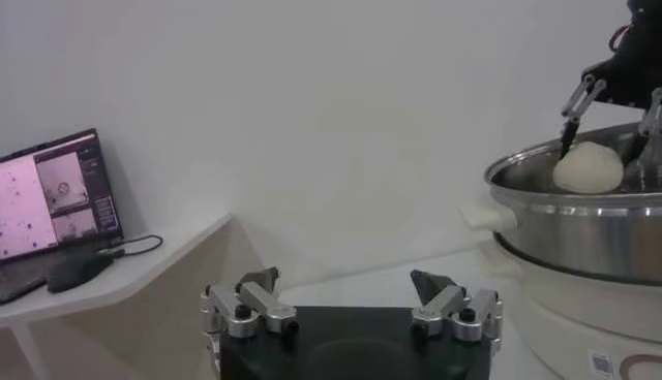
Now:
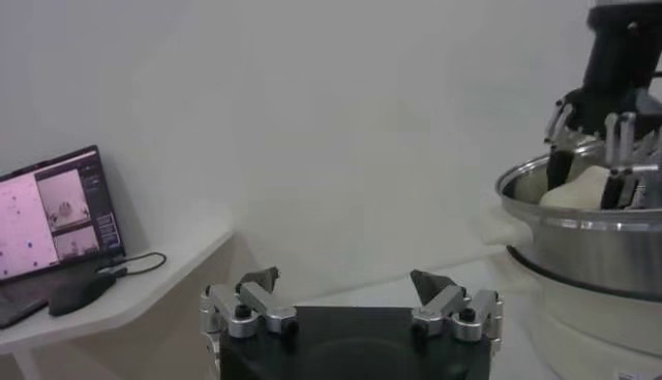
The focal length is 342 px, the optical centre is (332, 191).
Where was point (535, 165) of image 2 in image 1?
[525, 156]
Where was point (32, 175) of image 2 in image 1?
[31, 156]
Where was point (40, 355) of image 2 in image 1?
[39, 334]
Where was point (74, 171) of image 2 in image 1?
[73, 154]
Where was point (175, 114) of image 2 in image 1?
[174, 99]
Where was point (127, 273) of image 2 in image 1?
[124, 254]
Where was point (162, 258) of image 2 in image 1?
[159, 241]
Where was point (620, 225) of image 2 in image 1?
[600, 211]
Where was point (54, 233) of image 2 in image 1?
[53, 215]
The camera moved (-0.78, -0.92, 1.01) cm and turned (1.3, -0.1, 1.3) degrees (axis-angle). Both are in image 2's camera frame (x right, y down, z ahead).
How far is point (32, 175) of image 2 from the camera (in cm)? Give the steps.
Same point in image 1: (31, 156)
Lens distortion: small
Corrected for the turn = (31, 156) rotated by (-1.3, 0.1, -1.3) degrees = (32, 171)
Parallax in y = 171 − 175 = -4 px, too small to triangulate
Depth ≈ 76.2 cm
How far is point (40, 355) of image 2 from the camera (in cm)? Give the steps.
Same point in image 1: (39, 334)
Lens distortion: small
Corrected for the turn = (39, 334) rotated by (-1.3, 0.1, -1.3) degrees = (41, 350)
Parallax in y = 350 − 355 = -5 px, too small to triangulate
Depth ≈ 89.8 cm
